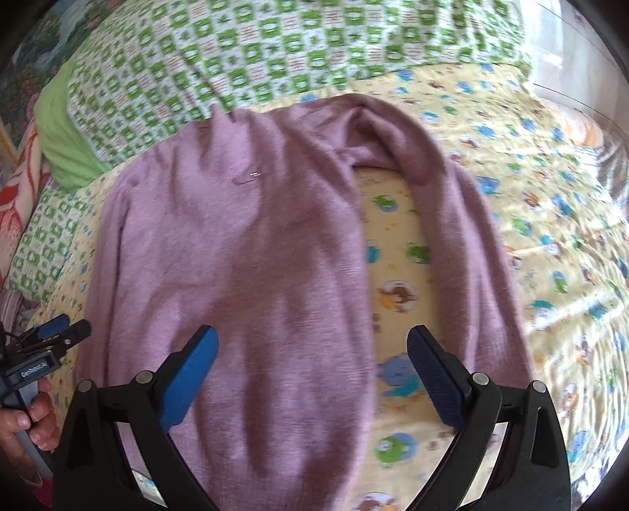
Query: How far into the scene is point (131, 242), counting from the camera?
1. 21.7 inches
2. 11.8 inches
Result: 2.
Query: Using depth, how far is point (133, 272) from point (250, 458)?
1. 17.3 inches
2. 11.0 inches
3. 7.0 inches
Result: 2.
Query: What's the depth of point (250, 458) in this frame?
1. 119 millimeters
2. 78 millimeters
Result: 1.
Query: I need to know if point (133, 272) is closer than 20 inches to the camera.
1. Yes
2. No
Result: 1.
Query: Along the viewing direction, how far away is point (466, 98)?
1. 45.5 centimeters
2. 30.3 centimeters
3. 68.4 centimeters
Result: 2.
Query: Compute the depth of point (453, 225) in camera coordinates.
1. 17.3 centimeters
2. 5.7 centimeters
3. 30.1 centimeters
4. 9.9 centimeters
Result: 1.
